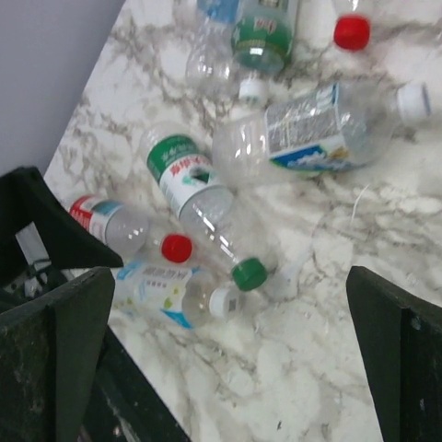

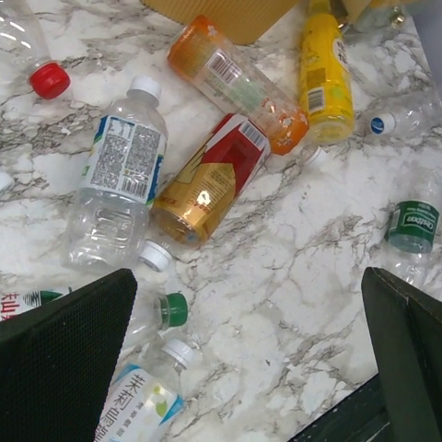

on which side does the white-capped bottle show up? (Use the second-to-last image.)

right

